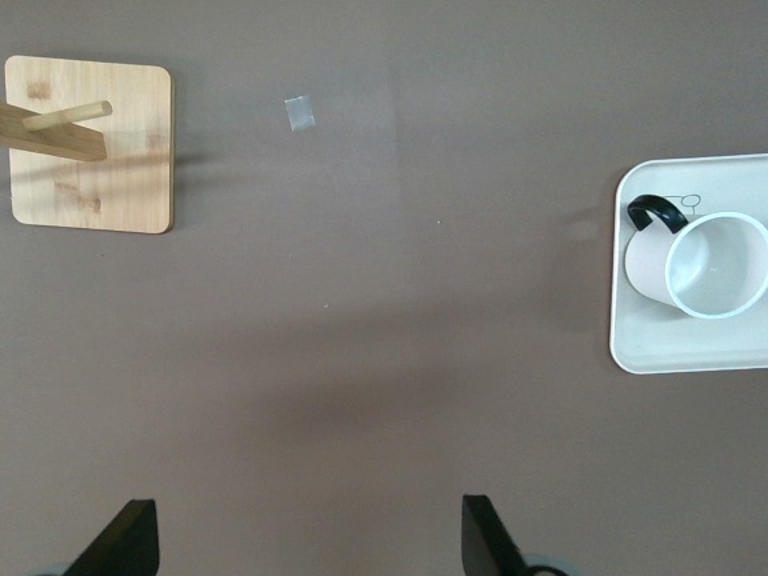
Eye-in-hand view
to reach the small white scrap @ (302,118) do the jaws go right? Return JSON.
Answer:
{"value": false}
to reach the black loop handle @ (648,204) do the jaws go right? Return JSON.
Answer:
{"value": true}
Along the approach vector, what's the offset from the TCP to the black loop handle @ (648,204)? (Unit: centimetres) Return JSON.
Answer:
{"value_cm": 31.2}
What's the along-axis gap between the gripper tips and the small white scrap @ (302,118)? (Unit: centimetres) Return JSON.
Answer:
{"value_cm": 36.5}
